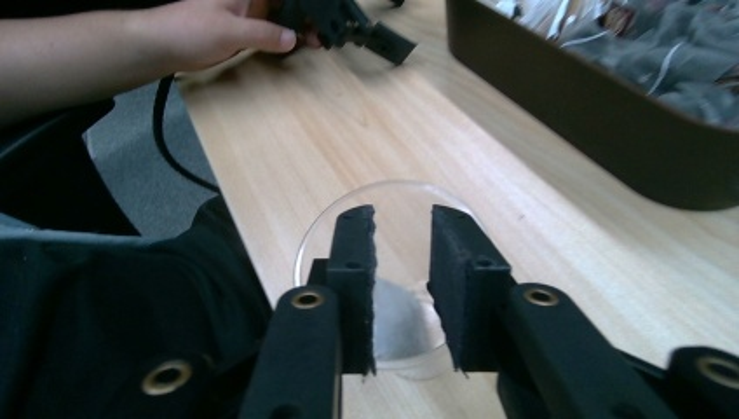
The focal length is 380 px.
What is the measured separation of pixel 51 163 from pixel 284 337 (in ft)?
1.410

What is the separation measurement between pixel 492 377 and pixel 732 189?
154 mm

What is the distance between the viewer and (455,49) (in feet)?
1.024

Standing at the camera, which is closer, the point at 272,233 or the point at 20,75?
the point at 272,233

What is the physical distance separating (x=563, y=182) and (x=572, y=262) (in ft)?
0.181

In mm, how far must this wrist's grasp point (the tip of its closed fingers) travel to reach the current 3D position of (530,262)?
135

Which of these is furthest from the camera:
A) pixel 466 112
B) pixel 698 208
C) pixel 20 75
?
pixel 20 75

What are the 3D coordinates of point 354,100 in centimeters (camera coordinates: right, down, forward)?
(-1.2, -9.2, 32.2)

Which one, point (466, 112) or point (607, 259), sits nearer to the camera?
point (607, 259)

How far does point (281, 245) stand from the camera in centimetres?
25.9

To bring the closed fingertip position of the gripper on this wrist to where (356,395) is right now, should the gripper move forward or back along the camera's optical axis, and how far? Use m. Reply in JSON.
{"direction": "forward", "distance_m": 0.084}

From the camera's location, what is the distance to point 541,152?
0.831ft

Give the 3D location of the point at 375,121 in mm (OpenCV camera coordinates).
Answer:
(5, -70, 304)

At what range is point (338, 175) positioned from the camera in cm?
28.1

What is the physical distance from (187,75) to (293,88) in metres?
0.136

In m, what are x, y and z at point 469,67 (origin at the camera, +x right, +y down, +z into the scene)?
(0.082, -0.115, 0.306)

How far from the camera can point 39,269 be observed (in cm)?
20.1

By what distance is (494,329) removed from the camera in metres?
0.076

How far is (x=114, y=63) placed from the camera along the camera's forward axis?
0.328 m

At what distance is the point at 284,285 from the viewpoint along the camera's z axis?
0.242 metres

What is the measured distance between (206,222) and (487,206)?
0.262 metres

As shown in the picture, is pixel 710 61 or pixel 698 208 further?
pixel 698 208

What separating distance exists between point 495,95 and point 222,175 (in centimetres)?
22.6

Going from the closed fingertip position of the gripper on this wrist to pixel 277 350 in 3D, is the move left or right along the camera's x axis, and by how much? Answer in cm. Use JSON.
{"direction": "left", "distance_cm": 2.3}

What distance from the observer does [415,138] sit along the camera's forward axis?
0.284 m

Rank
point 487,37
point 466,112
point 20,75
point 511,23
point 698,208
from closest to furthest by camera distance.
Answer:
point 698,208 < point 511,23 < point 487,37 < point 466,112 < point 20,75

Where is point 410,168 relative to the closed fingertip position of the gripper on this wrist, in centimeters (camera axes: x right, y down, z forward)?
(2.1, -3.5, 15.8)
